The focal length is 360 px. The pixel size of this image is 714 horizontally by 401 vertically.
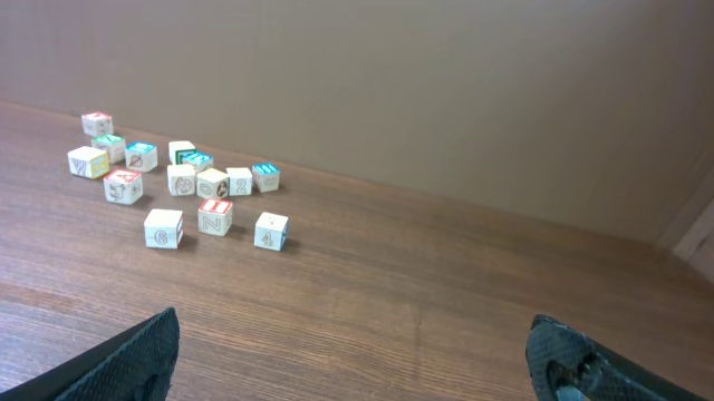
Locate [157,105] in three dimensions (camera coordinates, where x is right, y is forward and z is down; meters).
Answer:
(-0.333, 0.612, -0.160)

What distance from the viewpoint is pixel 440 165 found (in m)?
0.61

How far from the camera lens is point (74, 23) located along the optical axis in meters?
0.56

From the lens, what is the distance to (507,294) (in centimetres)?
41.9

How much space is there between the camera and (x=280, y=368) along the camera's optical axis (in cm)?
27.9

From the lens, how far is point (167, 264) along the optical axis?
0.35m

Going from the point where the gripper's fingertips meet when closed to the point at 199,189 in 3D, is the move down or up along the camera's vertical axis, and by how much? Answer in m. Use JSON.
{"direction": "up", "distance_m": 0.047}

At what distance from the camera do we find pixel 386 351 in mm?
314

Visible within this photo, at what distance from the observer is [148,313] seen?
0.980 feet

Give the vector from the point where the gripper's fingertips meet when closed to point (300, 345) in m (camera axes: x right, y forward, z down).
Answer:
(-0.044, 0.207, 0.088)

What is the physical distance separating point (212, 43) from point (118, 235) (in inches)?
13.18

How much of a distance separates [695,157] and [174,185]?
782 millimetres

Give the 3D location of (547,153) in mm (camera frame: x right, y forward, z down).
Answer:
(316, 588, -76)

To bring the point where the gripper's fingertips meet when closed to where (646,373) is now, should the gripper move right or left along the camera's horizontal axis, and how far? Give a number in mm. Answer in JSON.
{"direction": "right", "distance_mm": 52}

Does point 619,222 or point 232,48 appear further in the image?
point 619,222

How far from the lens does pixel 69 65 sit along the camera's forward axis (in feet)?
1.96

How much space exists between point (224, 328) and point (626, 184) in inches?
25.60

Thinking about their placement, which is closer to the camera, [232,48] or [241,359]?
[241,359]

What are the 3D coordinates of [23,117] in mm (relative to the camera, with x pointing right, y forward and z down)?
(-535, 582, -133)

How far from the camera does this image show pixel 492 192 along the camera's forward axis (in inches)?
24.64

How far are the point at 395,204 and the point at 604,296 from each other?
301 millimetres

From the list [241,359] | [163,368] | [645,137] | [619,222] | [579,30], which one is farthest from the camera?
[619,222]

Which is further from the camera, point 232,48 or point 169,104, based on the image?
point 169,104

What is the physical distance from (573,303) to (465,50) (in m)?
0.37

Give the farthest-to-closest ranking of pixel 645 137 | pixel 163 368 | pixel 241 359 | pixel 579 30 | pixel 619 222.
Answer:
pixel 619 222
pixel 645 137
pixel 579 30
pixel 241 359
pixel 163 368

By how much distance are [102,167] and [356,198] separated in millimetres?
351

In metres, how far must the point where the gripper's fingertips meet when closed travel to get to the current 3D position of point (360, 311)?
0.27
